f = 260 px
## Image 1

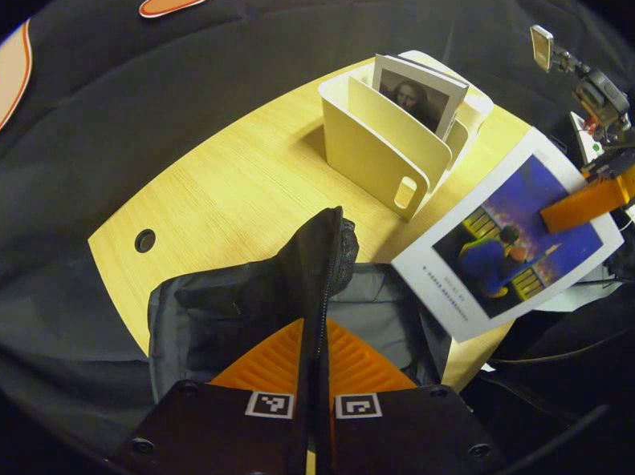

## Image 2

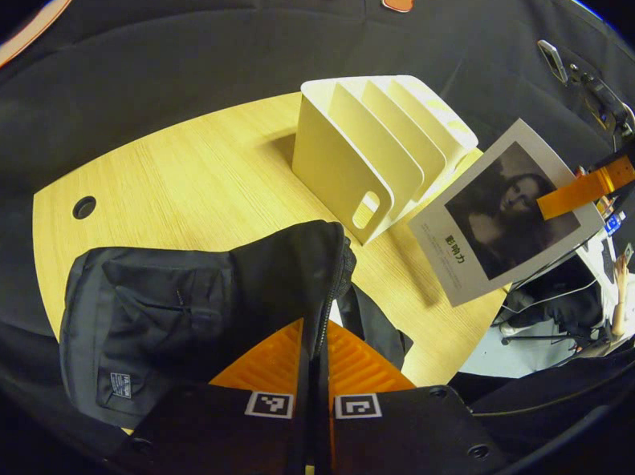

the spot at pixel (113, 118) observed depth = 34 cm
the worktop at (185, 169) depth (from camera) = 45 cm
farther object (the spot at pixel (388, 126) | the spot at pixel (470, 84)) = the spot at pixel (470, 84)
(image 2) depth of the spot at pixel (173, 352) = 27 cm
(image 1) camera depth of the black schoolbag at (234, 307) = 37 cm
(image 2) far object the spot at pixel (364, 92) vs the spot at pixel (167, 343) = the spot at pixel (364, 92)
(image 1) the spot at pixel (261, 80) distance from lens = 51 cm
